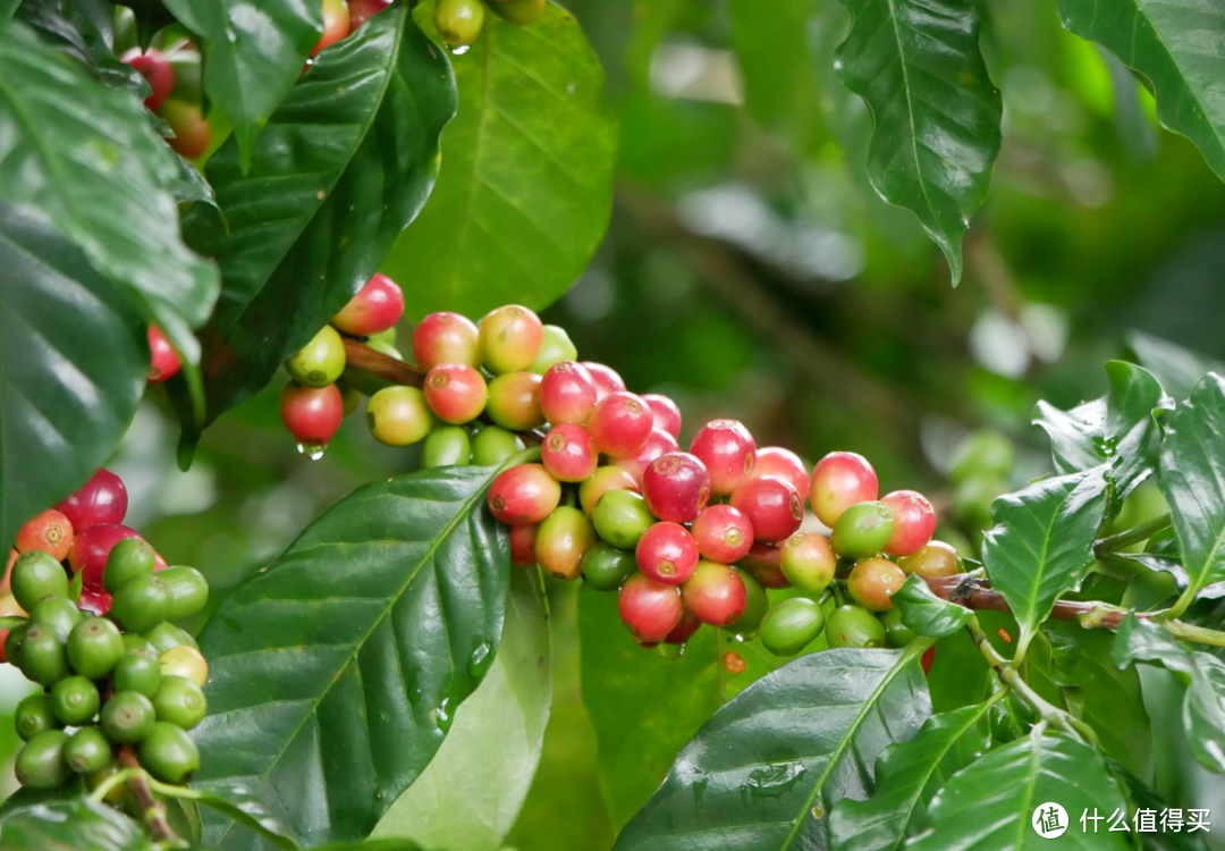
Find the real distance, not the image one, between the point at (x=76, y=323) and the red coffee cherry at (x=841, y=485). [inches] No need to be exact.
6
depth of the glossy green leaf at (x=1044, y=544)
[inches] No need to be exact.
13
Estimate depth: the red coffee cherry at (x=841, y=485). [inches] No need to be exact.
14
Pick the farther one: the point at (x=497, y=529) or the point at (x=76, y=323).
point at (x=497, y=529)
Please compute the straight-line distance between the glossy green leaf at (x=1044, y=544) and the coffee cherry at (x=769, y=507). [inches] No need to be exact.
2
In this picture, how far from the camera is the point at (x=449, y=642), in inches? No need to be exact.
13
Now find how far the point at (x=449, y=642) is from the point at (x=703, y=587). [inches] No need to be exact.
2
